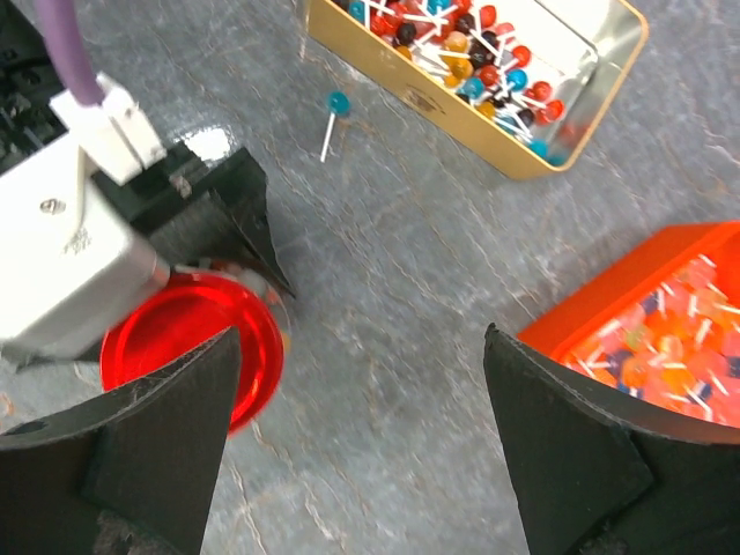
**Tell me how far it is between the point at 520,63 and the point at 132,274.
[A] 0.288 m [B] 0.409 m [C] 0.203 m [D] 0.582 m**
[A]

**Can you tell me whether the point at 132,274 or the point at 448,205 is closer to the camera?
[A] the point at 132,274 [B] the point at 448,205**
[A]

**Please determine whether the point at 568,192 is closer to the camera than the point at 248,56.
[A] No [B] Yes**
[A]

